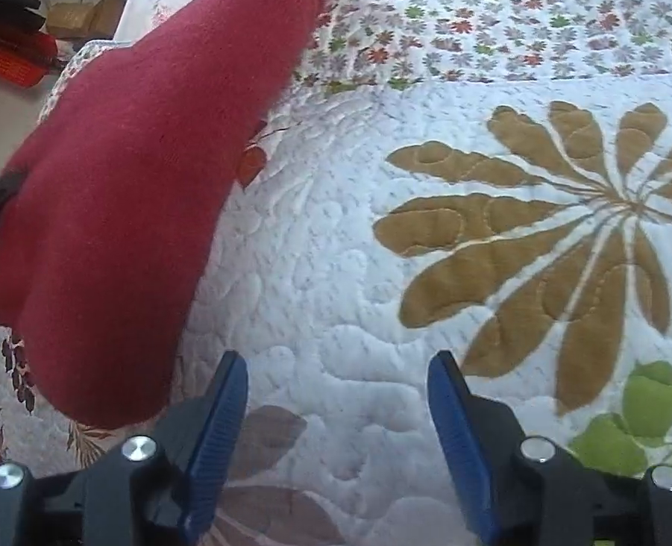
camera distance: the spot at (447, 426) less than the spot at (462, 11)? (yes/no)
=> Yes.
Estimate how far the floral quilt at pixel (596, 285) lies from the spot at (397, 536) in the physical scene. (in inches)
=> Around 4.0 inches.
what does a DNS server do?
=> It translates domain names into IP addresses so computers can find each other.
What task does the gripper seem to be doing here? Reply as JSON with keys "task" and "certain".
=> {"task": "possibly picking up or moving the soft fabric item on the quilt", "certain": false}
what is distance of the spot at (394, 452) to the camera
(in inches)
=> Around 5.5 inches.
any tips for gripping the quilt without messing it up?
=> Pinch a fold of the fabric gently and lift slowly so the stitching doesn't snag.
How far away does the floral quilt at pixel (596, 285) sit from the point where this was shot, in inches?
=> Around 4.8 inches.
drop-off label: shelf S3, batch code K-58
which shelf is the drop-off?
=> The drop-off is shelf S3.
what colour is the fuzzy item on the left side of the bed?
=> It's a dark red.
